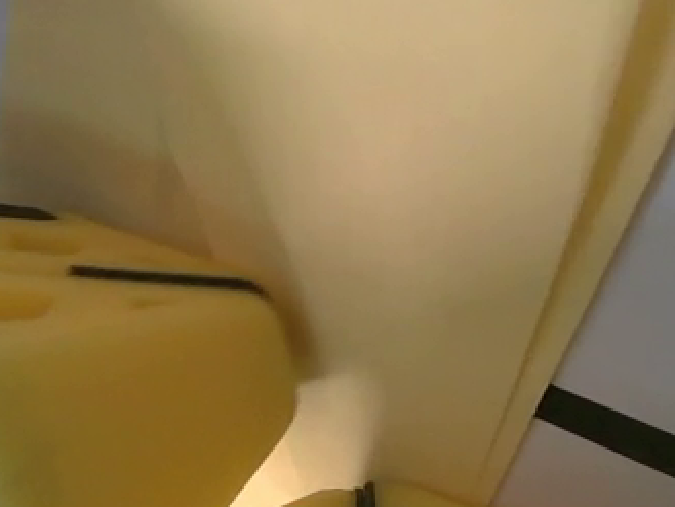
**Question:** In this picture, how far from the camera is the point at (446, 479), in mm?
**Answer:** 88 millimeters.

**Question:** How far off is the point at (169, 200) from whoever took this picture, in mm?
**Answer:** 106 millimeters.

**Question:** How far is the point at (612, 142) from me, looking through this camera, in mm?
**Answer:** 69 millimeters.

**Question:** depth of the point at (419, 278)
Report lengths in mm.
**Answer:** 84 millimeters.

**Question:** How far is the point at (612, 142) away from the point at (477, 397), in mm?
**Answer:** 29 millimeters.

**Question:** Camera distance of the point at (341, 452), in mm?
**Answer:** 96 millimeters.

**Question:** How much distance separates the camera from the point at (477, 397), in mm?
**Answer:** 83 millimeters.

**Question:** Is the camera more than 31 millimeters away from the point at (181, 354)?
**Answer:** Yep.

